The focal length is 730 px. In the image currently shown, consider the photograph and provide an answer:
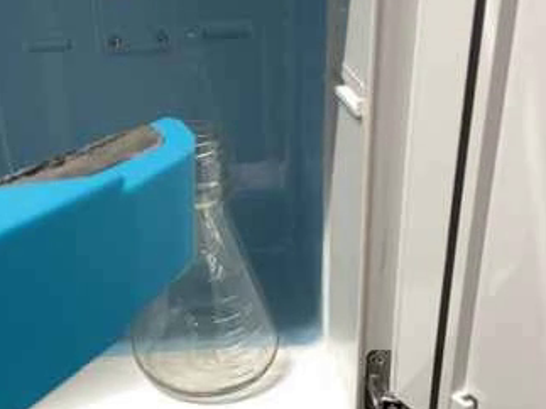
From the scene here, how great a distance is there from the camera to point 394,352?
32.6cm

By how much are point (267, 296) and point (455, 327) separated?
0.650 ft

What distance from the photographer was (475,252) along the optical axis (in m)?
0.276

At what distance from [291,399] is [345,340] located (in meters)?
0.050

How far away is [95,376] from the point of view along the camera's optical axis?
398 millimetres

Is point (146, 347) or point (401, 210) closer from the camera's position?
point (401, 210)

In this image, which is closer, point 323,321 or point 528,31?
point 528,31

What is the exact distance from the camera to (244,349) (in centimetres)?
42.3

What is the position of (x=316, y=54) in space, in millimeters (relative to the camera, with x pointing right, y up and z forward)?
(21, 75, 389)

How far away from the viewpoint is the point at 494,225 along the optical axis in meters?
0.269

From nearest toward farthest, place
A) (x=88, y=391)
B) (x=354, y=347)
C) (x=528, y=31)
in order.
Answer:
(x=528, y=31)
(x=354, y=347)
(x=88, y=391)

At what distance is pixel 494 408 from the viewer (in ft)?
0.938

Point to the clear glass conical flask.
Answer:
[210, 316]

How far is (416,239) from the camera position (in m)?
0.300

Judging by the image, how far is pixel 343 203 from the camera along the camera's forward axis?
34.1cm

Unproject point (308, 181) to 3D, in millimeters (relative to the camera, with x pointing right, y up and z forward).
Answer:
(19, 12, 407)

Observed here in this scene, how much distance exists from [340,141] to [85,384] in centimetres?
19.1

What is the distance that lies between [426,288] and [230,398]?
0.444 ft
